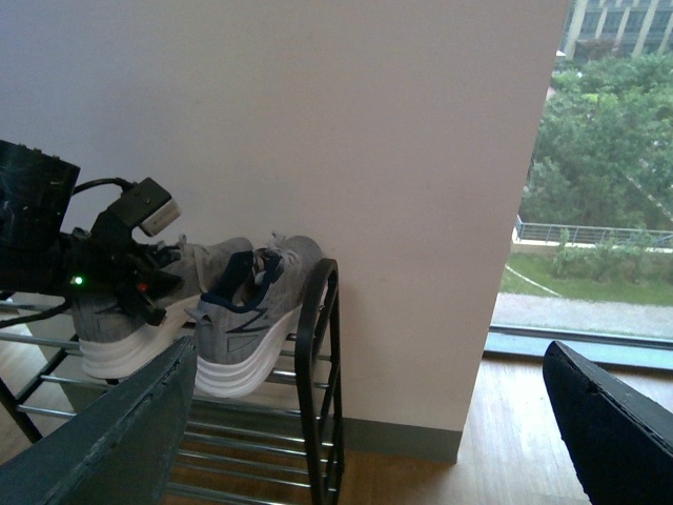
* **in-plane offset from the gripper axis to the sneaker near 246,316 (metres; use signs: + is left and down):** (+0.099, +0.190)
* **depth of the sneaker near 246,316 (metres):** 0.417
